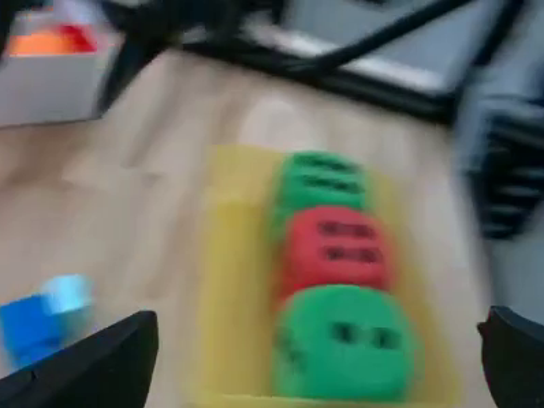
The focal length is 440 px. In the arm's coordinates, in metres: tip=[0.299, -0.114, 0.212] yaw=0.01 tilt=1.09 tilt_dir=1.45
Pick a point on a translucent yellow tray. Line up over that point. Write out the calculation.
Translucent yellow tray: at (237, 401)
Where the gripper would land: below the image
Error right in the image ≈ 0.008 m
Error up in the image ≈ 0.051 m
Image right, in the arm's axes = (cos(yaw), sin(yaw)) = (cos(0.01), sin(0.01)) = (1.000, 0.010)
Image up, in the arm's axes = (-sin(yaw), cos(yaw)) = (-0.010, 1.000)
Move = error right * image right + error up * image up = 0.008 * (1.000, 0.010) + 0.051 * (-0.010, 1.000) = (0.007, 0.051) m
Target = tip + move = (0.299, -0.114) + (0.007, 0.051) = (0.306, -0.063) m
Length of the move = sqrt(0.007^2 + 0.051^2) = 0.051 m
Lined up already (within 0.02 m)? 0.051 >= 0.02, so no
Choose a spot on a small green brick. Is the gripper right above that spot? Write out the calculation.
Small green brick: at (349, 350)
Where the gripper would land: below the image
Error right in the image ≈ 0.073 m
Error up in the image ≈ 0.080 m
Image right, in the arm's axes = (cos(yaw), sin(yaw)) = (cos(0.01), sin(0.01)) = (1.000, 0.010)
Image up, in the arm's axes = (-sin(yaw), cos(yaw)) = (-0.010, 1.000)
Move = error right * image right + error up * image up = 0.073 * (1.000, 0.010) + 0.080 * (-0.010, 1.000) = (0.072, 0.081) m
Target = tip + move = (0.299, -0.114) + (0.072, 0.081) = (0.371, -0.033) m
Length of the move = sqrt(0.072^2 + 0.081^2) = 0.108 m
Lined up (within 0.02 m)? 0.108 >= 0.02, so no
